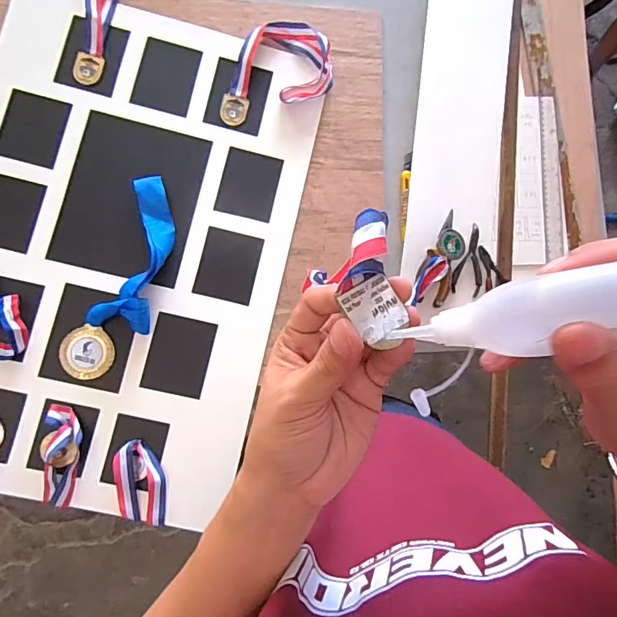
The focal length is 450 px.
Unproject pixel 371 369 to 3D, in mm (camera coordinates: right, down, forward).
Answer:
(38, 36, 272)

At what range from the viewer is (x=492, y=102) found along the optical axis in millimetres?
754

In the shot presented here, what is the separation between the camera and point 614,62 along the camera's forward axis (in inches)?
62.46

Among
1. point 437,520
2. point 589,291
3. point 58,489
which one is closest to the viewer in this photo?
point 589,291

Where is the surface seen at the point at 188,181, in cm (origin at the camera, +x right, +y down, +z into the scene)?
(-18.5, -19.5, 69.9)

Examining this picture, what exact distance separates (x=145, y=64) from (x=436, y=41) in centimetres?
47.7

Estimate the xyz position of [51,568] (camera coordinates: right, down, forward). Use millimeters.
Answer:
(-728, 737, 1289)

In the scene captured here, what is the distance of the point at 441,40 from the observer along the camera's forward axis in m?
0.76

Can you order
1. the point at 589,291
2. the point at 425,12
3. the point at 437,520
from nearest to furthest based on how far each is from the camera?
the point at 589,291, the point at 437,520, the point at 425,12

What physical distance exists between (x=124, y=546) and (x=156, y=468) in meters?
0.90

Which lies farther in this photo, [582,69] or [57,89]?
[582,69]

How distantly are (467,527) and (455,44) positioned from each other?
0.76m

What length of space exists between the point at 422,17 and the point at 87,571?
159.0 cm

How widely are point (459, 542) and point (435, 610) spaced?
6.9 cm

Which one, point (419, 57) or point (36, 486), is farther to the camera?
point (419, 57)

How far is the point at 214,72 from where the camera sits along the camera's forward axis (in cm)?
72.0

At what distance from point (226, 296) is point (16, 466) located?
1.229 ft

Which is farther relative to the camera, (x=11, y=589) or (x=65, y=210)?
(x=11, y=589)

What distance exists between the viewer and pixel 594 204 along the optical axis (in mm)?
762

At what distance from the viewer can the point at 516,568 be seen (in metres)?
0.28

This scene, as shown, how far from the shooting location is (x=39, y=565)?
1281 millimetres

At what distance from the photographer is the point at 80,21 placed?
701 millimetres

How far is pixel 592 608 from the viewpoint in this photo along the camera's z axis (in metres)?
0.23
